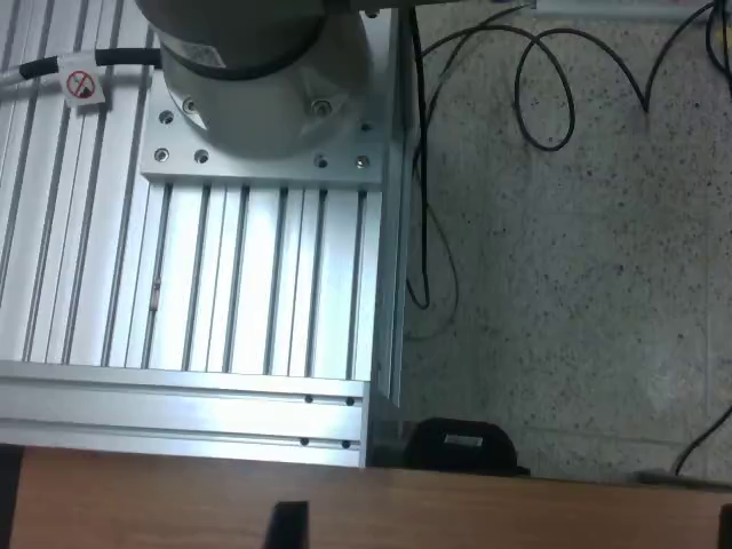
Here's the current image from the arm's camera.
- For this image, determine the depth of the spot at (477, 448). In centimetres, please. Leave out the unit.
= 87.3
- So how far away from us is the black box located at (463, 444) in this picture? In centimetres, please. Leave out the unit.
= 87.7
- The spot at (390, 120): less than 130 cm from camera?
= Yes
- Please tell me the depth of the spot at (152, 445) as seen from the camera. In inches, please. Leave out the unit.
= 20.0
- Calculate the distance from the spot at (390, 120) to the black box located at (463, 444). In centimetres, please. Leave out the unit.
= 48.3
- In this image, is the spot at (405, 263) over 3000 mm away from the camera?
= No
